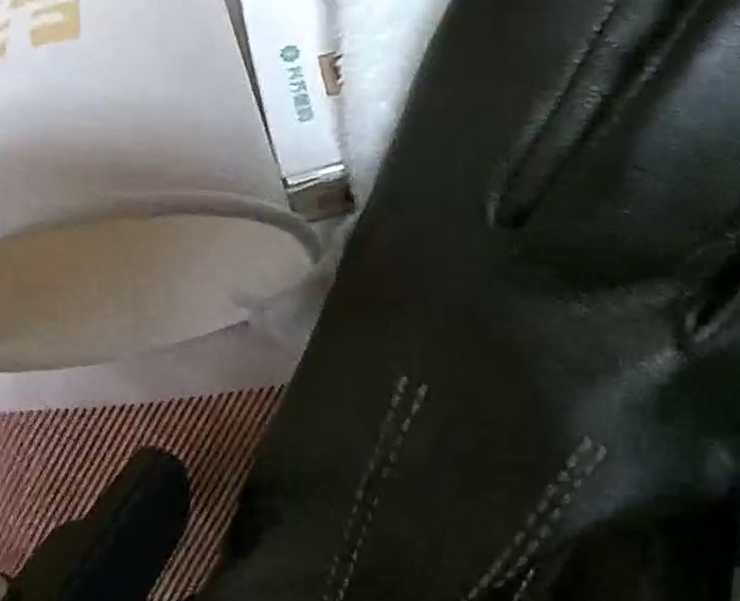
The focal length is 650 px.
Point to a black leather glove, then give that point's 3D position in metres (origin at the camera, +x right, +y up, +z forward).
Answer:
(577, 231), at (0.024, 0.008, 0.073)

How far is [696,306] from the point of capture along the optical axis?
71mm

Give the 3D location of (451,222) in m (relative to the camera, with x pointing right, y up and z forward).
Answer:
(0.010, 0.010, 0.080)

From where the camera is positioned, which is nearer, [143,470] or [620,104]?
[620,104]

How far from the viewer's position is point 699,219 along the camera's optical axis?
6.8 cm

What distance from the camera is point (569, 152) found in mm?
72

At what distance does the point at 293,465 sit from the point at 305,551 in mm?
13

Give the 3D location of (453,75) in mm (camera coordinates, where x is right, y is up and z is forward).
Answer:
(10, 28, 78)

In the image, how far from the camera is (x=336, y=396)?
90mm

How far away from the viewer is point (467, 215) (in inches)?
3.12

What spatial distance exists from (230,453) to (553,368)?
0.079 metres

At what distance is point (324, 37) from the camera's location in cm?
10.6

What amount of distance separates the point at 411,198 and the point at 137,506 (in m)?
0.065

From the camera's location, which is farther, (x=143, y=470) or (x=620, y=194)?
(x=143, y=470)

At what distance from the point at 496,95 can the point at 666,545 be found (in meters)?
0.070

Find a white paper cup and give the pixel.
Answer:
[78, 104]

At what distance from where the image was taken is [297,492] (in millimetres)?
93

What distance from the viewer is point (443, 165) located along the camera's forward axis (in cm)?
8.0
